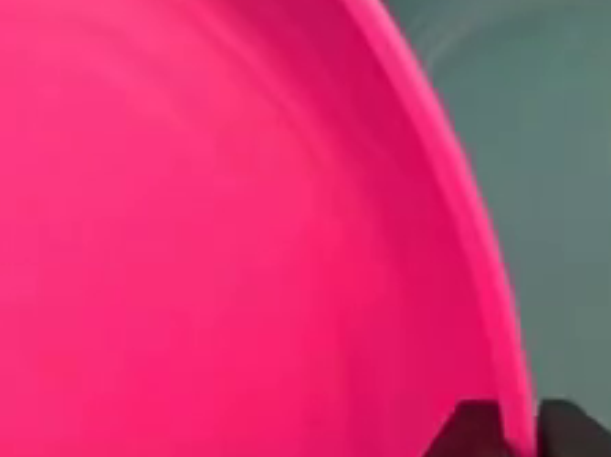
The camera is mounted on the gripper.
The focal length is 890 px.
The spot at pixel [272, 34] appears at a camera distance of 12.3 cm.
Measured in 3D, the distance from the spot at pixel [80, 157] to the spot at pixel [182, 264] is 2.2 cm.
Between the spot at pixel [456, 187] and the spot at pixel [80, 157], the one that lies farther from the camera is the spot at pixel [80, 157].
